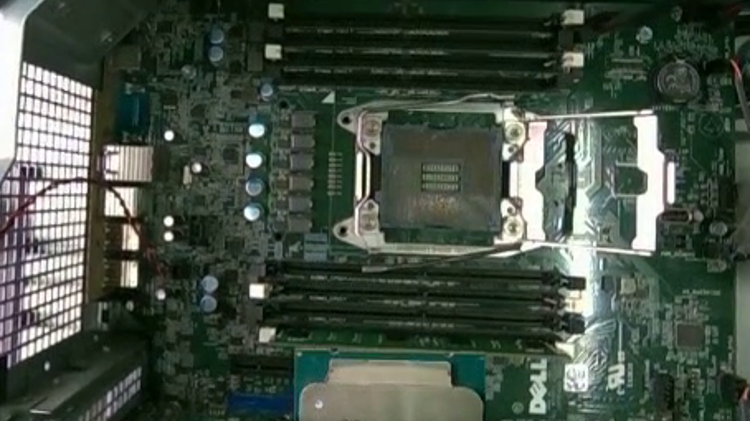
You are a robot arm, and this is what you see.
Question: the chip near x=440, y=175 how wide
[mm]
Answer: 59

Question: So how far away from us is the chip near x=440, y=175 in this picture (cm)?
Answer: 32.1

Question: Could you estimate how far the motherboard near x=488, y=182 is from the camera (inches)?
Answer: 12.5

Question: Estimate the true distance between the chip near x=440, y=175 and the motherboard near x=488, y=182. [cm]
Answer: 2.3

